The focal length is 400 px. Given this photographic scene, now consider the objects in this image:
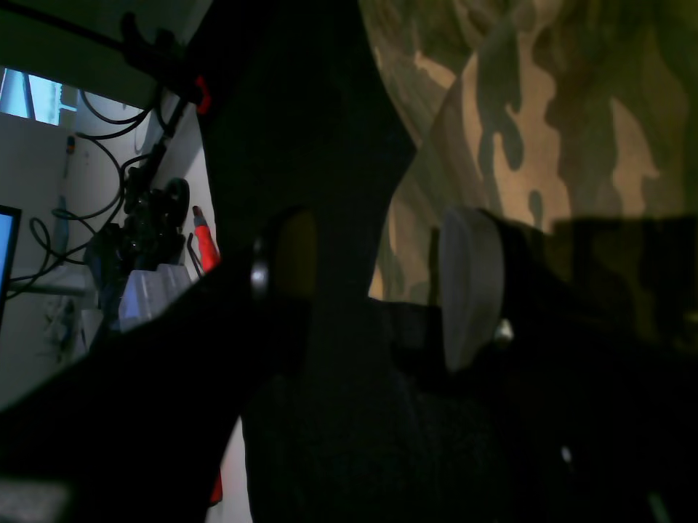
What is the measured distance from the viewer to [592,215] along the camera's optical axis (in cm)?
13.2

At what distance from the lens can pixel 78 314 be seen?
44.05 inches

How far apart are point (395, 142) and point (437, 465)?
18.8 cm

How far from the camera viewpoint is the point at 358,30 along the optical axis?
11.41 inches

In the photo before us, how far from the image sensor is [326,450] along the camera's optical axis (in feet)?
0.918

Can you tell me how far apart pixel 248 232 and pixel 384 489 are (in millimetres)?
268

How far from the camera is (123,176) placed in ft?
2.509

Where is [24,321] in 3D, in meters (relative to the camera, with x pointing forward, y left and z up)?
(1.402, 1.065, -0.199)

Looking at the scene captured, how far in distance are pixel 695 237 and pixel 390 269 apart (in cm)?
14.7

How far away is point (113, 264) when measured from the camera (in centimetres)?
61.3

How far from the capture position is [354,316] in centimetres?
26.6

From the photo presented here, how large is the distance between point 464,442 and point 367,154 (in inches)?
7.33

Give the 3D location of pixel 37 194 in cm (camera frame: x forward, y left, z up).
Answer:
(169.1, 123.1, 26.7)

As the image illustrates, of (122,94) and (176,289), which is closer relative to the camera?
(176,289)

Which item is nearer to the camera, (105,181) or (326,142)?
(326,142)

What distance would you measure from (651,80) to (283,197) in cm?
28.4

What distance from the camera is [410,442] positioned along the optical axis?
8.57 inches

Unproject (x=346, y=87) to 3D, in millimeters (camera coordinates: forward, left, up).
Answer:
(297, 1, 130)

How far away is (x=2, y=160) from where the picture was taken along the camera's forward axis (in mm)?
1685

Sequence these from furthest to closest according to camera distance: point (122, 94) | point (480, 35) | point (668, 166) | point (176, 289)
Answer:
point (122, 94), point (176, 289), point (480, 35), point (668, 166)

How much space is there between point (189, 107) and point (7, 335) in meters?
1.260

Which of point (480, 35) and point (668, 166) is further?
point (480, 35)

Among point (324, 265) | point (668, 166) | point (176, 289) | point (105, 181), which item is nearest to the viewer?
point (668, 166)
